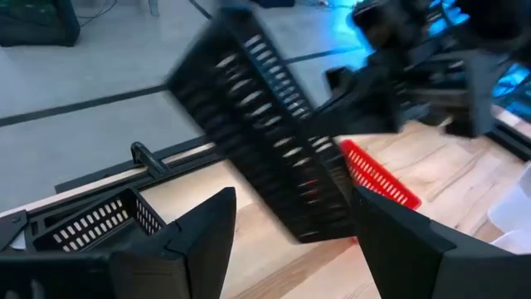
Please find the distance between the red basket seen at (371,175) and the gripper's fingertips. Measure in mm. About 373mm.
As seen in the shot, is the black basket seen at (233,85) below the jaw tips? No.
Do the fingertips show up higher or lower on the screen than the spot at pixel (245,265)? Higher.
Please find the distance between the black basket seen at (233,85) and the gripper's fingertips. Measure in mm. About 70mm.
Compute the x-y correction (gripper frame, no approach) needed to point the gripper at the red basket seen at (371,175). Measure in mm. Right 160mm, down 133mm.
